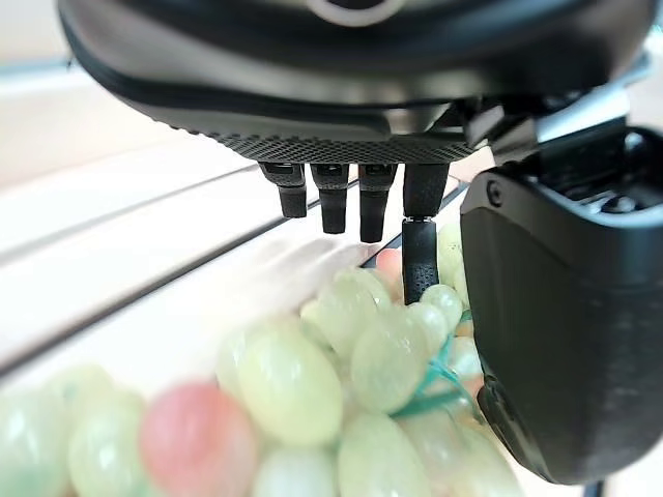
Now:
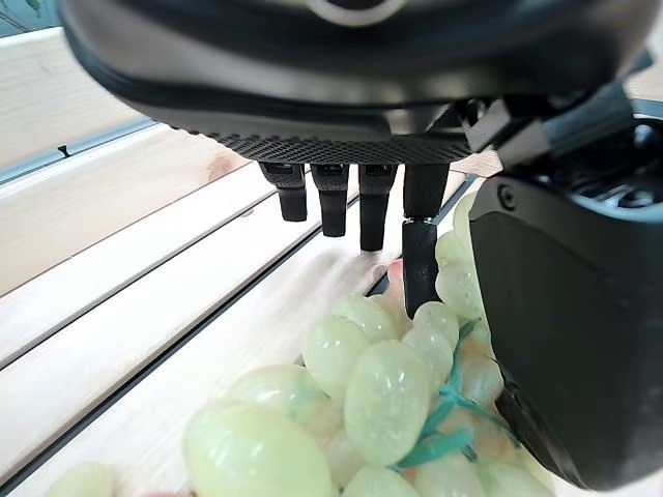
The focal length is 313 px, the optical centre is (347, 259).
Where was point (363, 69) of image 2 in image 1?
on the gripper
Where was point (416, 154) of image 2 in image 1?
on the gripper
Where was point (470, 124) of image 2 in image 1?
on the gripper
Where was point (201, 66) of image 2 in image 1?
on the gripper
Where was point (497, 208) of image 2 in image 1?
on the gripper
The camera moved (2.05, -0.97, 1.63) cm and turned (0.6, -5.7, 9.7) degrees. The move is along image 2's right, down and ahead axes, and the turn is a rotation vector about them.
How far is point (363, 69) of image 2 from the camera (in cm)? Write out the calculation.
In image 1: it moves with the camera, so can't triangulate
Estimated depth: about 4.6 cm
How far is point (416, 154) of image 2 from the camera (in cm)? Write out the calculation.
In image 1: it moves with the camera, so can't triangulate
Estimated depth: about 8.3 cm
